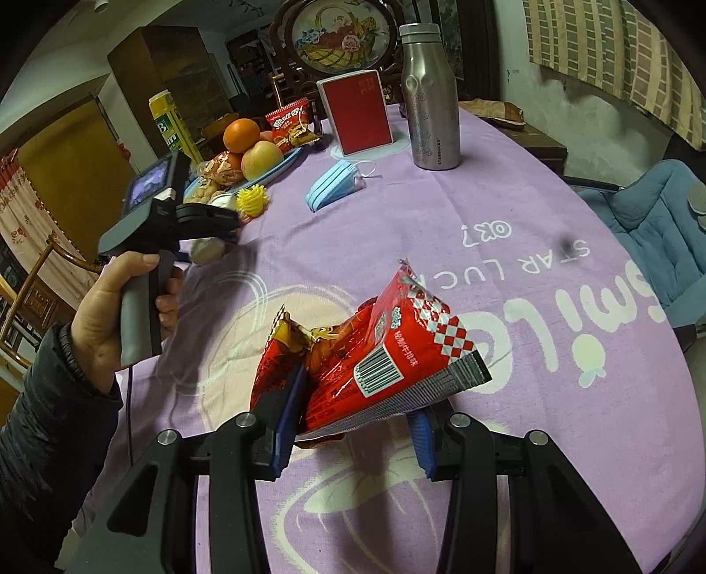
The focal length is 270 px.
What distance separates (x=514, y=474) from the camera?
6.1cm

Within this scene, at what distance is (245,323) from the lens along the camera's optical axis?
0.245m

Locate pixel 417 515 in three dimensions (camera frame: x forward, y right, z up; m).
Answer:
(0.122, 0.038, -0.128)

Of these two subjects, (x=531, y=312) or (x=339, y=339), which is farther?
(x=531, y=312)

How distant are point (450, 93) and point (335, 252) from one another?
9.98 inches

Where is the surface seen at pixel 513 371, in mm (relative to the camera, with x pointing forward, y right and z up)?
(160, 110, -49)

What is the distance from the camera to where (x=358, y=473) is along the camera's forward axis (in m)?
0.148

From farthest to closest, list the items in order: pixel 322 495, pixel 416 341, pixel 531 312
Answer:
pixel 531 312, pixel 322 495, pixel 416 341

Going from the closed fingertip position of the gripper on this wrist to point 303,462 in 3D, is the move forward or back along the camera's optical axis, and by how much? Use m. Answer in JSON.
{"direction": "forward", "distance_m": 0.029}

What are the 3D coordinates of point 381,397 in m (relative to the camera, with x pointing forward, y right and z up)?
(0.078, 0.008, -0.029)

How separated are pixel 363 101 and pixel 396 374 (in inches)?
17.65

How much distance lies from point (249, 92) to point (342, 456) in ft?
15.089

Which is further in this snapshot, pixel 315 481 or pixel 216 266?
pixel 216 266

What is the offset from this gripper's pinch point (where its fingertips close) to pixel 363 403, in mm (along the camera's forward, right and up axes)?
(-48, 2, 5)

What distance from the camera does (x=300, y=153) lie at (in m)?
0.492

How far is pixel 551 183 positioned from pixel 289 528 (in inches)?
17.51

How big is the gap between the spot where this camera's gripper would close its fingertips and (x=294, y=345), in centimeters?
3.6

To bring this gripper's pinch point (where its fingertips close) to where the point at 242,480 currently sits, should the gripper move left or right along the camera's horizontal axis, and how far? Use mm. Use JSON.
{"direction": "left", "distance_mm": 30}

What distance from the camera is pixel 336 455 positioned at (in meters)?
0.157

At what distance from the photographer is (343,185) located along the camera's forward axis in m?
0.317

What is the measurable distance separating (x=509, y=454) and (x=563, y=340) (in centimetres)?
14.6

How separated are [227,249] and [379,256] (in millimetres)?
211

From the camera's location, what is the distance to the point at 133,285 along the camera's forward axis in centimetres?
17.0

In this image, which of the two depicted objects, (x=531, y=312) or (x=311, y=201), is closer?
(x=531, y=312)

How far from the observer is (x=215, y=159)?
1.420ft

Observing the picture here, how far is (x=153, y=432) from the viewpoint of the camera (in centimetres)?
19.0

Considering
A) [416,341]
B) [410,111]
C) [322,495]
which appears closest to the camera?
[416,341]
